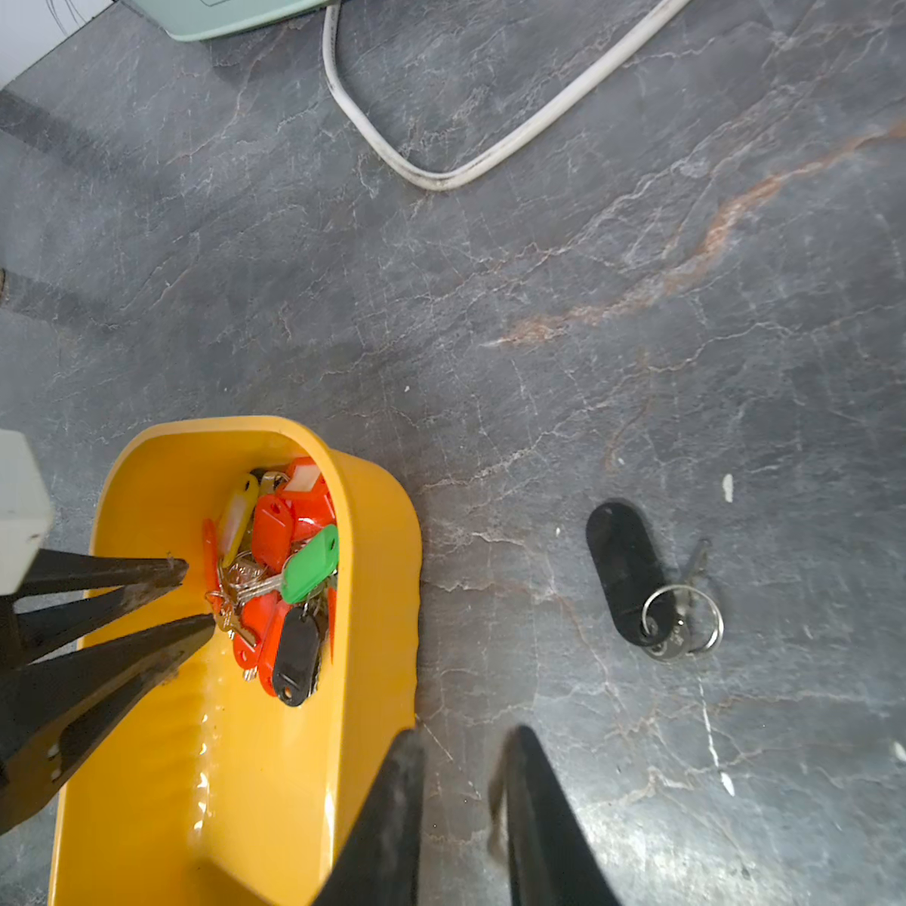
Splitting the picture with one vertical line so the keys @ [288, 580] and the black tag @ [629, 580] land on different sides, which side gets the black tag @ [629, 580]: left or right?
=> right
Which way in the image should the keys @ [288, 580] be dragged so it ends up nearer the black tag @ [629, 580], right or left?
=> right
